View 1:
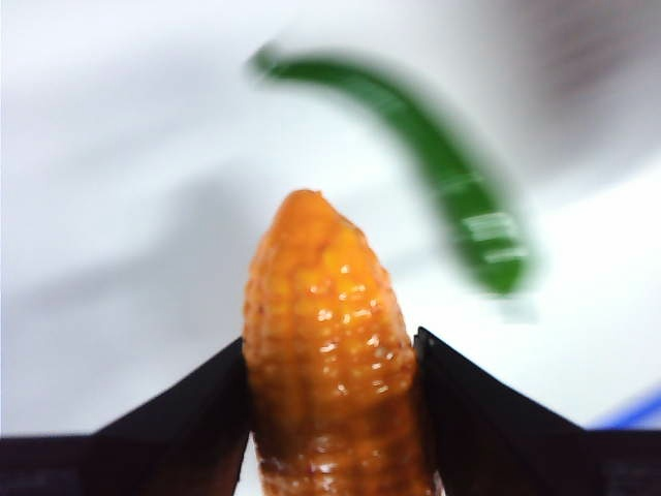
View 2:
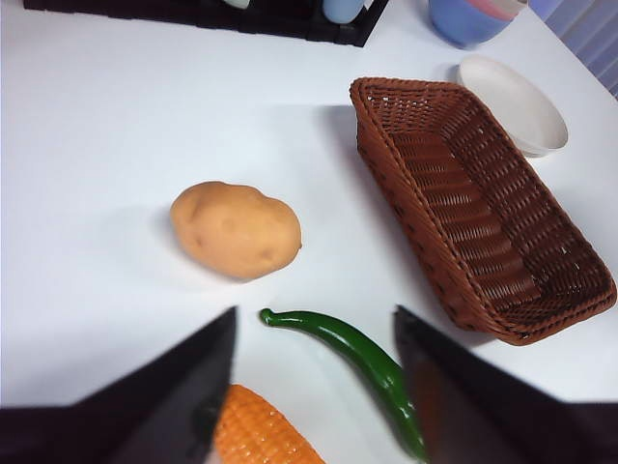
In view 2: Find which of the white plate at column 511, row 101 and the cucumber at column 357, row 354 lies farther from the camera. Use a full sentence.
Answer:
Between the white plate at column 511, row 101 and the cucumber at column 357, row 354, the greater distance from the camera belongs to the white plate.
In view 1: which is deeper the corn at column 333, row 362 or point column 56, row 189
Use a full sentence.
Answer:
Between point column 56, row 189 and the corn at column 333, row 362, the one that lies farther from the camera is point column 56, row 189.
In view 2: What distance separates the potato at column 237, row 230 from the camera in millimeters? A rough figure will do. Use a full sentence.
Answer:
Measured from the camera, the potato at column 237, row 230 is 285 millimetres away.
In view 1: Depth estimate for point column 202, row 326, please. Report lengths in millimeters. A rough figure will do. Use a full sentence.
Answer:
Point column 202, row 326 lies at roughly 213 millimetres from the camera.
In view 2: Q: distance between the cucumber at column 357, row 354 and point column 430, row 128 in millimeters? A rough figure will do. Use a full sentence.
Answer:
The cucumber at column 357, row 354 and point column 430, row 128 are 309 millimetres apart.
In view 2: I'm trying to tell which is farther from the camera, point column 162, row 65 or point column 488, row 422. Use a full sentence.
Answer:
Between point column 162, row 65 and point column 488, row 422, the object deeper in the scene is point column 162, row 65.
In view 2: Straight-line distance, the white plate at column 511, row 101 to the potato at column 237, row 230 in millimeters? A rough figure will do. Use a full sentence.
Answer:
The white plate at column 511, row 101 and the potato at column 237, row 230 are 595 millimetres apart.
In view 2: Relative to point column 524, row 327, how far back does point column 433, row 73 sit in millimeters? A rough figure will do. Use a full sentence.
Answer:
The distance from the camera to point column 433, row 73 minus the distance to point column 524, row 327 comes out to 339 millimetres.
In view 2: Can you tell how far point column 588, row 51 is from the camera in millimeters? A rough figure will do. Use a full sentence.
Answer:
The estimated depth of point column 588, row 51 from the camera is 1370 millimetres.
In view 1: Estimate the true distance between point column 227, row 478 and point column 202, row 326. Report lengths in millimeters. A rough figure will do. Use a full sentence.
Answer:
distance from point column 227, row 478 to point column 202, row 326 is roughly 117 millimetres
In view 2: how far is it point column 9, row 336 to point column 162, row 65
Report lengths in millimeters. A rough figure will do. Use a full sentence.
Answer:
Between point column 9, row 336 and point column 162, row 65, the distance is 291 millimetres.
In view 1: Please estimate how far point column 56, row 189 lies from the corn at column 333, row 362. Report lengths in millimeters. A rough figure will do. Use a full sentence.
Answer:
The estimated distance from the corn at column 333, row 362 to point column 56, row 189 is 169 millimetres.
